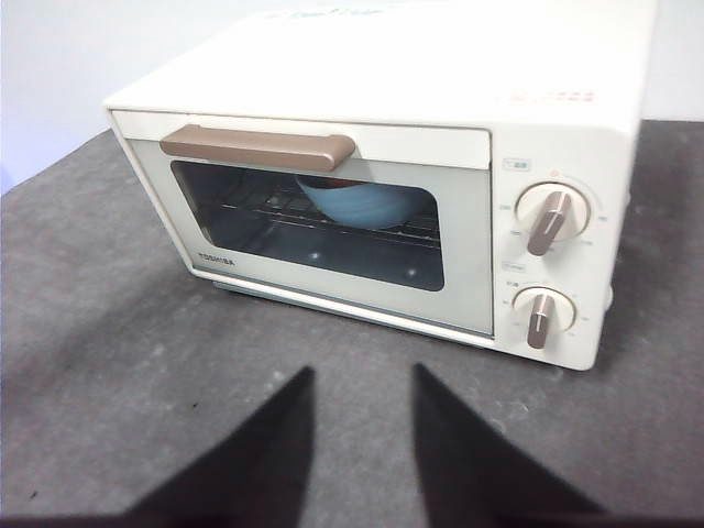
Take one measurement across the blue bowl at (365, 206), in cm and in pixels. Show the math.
Real span ≈ 8.2 cm
Edges: (311, 200), (420, 210)
Span in pixels = √((420 − 311)² + (210 − 200)²) = 109 px
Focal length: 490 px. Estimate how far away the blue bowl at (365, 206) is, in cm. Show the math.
Distance from the camera = focal length × real span / span in pixels = 490 × 8.2 / 109 = 36.9 cm
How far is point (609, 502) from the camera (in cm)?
29.2
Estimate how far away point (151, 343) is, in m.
0.458
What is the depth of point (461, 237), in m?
0.307
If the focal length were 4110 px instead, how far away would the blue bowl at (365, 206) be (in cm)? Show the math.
Distance from the camera = focal length × real span / span in pixels = 4110 × 8.2 / 109 = 309.2 cm
